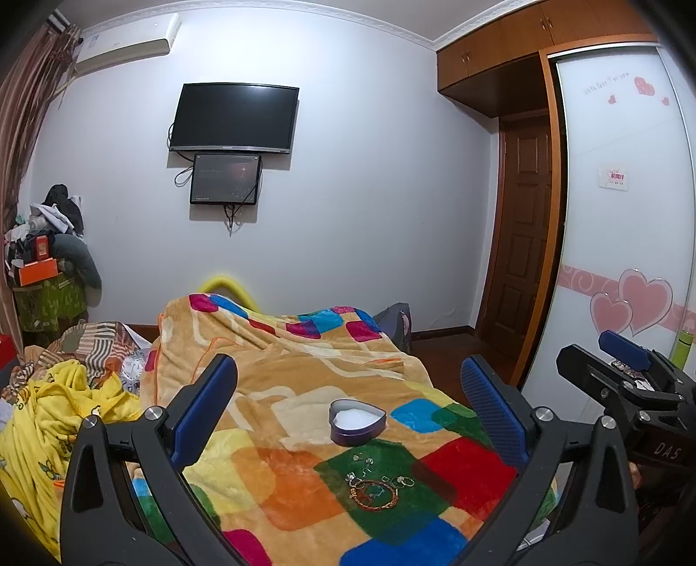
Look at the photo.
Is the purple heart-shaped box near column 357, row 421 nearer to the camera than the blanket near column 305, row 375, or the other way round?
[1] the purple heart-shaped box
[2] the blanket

1

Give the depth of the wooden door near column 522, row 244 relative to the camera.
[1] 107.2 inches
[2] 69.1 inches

2

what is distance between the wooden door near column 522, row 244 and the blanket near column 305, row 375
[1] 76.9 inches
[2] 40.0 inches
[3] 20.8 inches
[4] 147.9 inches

1

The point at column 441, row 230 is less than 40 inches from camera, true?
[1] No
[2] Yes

1

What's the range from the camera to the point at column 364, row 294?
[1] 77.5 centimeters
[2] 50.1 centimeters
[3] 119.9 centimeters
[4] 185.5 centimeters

4

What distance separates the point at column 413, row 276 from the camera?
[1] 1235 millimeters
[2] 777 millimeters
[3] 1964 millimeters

3

